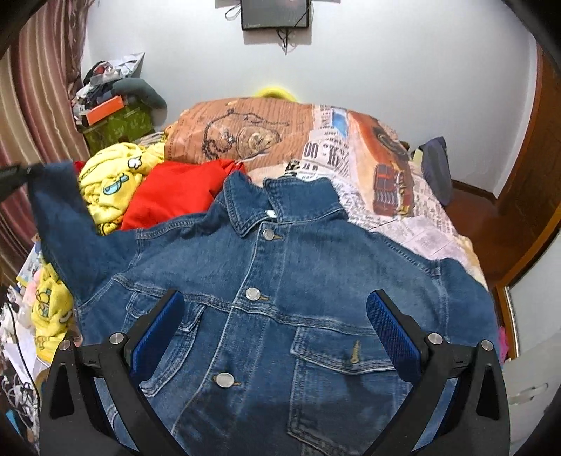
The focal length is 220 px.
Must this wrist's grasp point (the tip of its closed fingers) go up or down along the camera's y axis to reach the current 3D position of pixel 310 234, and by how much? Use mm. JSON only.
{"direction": "up", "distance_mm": 35}

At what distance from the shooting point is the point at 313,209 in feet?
1.011

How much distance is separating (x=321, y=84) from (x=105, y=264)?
4.645 feet

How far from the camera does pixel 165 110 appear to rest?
1.367m

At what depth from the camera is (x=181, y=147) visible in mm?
519

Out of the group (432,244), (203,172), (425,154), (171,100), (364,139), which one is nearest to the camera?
(432,244)

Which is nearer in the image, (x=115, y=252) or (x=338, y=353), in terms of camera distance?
(x=338, y=353)

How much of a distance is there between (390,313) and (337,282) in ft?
0.571

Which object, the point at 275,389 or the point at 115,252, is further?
the point at 115,252

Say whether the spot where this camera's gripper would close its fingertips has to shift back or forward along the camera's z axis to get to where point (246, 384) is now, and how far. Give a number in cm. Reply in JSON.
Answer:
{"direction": "forward", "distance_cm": 2.6}

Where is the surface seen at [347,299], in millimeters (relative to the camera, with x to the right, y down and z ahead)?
(85, 77, 234)

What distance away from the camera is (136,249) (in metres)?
0.319

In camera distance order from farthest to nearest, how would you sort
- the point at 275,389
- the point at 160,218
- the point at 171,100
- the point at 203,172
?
the point at 171,100 → the point at 203,172 → the point at 160,218 → the point at 275,389

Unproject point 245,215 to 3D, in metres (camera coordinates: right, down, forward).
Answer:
(-0.041, -0.024, 0.305)

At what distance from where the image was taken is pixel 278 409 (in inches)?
5.41

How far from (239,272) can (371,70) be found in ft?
4.628

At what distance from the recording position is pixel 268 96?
122.9 centimetres

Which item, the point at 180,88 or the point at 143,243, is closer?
the point at 143,243

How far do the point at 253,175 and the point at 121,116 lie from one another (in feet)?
4.385

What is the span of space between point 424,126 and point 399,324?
1643 mm

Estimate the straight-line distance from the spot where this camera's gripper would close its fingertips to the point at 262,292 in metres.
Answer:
0.113

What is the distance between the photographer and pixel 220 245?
303 millimetres

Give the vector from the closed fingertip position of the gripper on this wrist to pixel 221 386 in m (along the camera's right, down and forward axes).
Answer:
(-0.047, 0.097, 0.022)

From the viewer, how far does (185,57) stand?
40.86 inches

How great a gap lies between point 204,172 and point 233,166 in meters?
0.064

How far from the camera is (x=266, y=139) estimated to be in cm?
57.4

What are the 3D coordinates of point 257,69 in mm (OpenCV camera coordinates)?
(-103, -1046, 1092)
